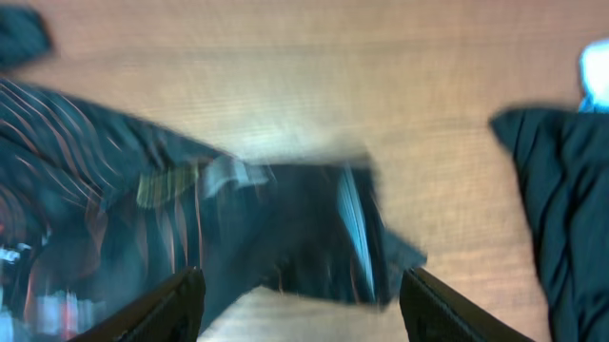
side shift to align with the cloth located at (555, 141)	0.225 m right
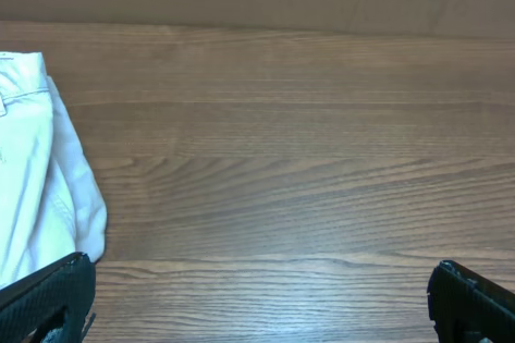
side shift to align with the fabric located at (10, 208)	0.209 m left
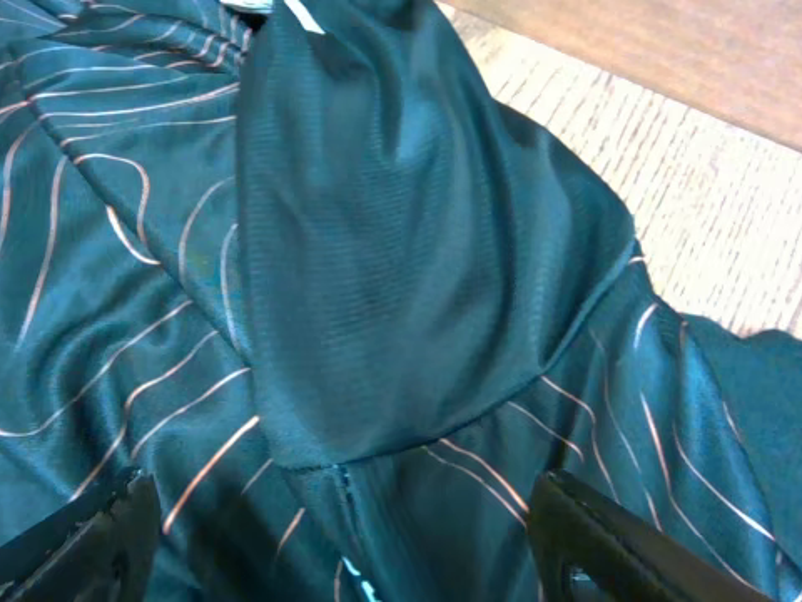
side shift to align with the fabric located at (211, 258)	0.035 m left
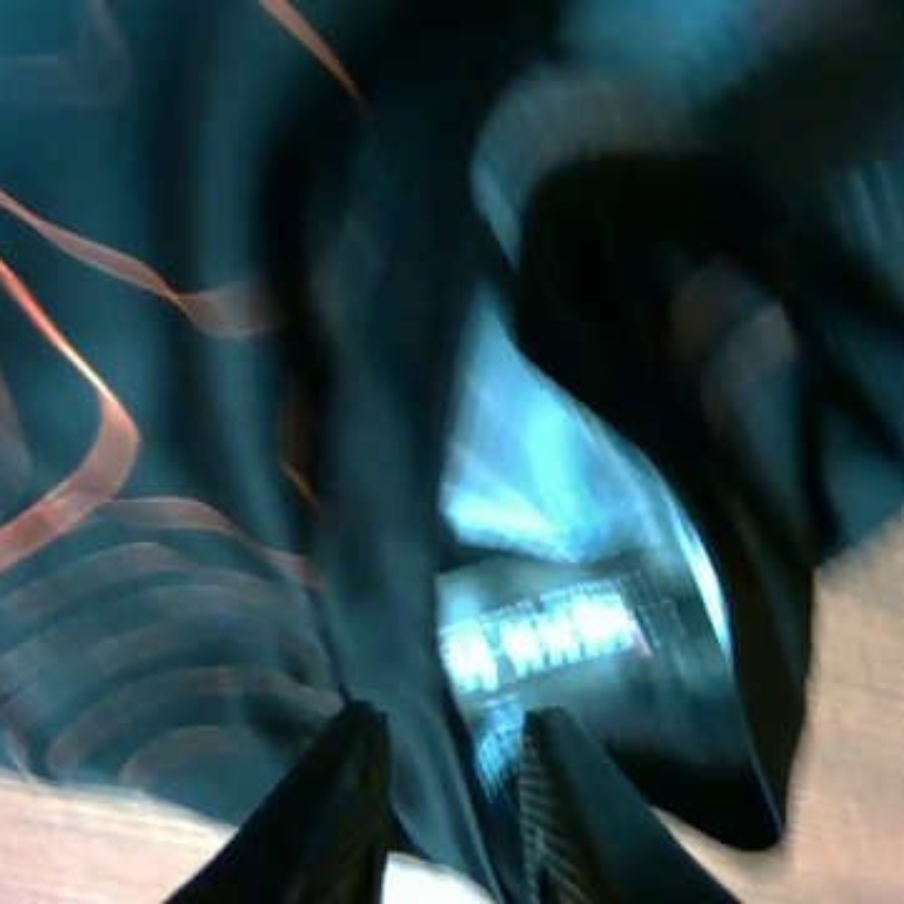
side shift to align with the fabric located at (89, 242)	0.062 m left
